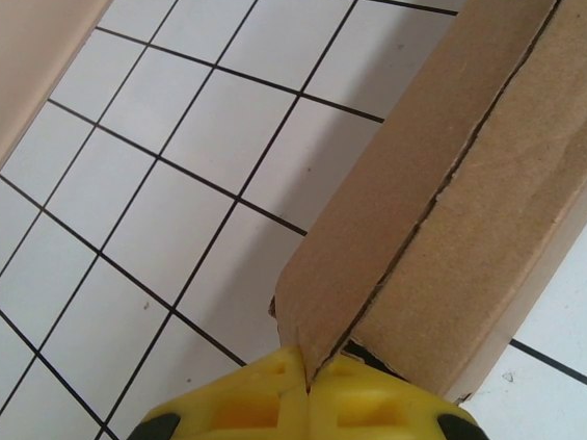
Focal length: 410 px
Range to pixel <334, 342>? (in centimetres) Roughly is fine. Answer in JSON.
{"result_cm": 8}
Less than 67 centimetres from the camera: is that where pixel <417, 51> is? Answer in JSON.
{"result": true}
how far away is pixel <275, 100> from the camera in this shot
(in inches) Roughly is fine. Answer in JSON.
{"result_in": 13}
